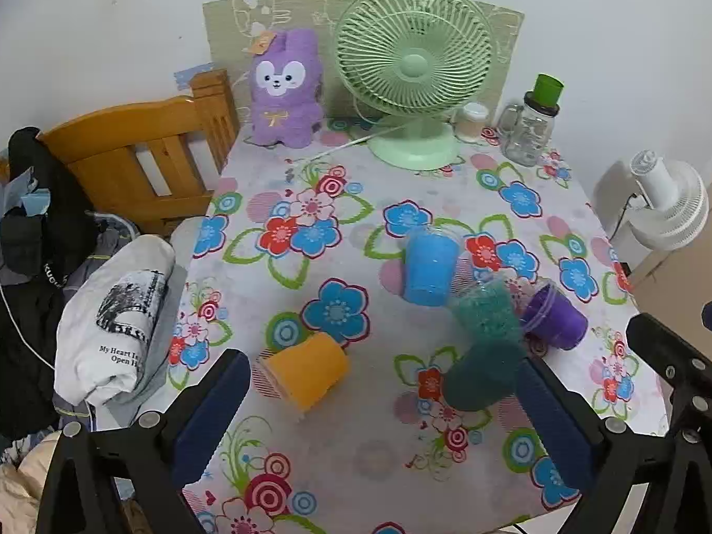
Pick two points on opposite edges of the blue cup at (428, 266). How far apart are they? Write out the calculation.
Actual size ~ 6.0 cm
Edge pixels: (404, 260), (453, 273)
Size in pixels = sqrt((453 - 404)**2 + (273 - 260)**2) = 51 px
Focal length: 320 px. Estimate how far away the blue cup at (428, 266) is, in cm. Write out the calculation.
Distance = focal length * actual size / size in pixels = 320 * 6.0 / 51 = 37.6 cm
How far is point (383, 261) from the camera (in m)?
0.436
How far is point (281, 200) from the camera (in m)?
0.487
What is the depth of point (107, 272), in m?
0.507
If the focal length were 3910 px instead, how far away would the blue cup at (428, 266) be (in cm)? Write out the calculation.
Distance = focal length * actual size / size in pixels = 3910 * 6.0 / 51 = 460.0 cm
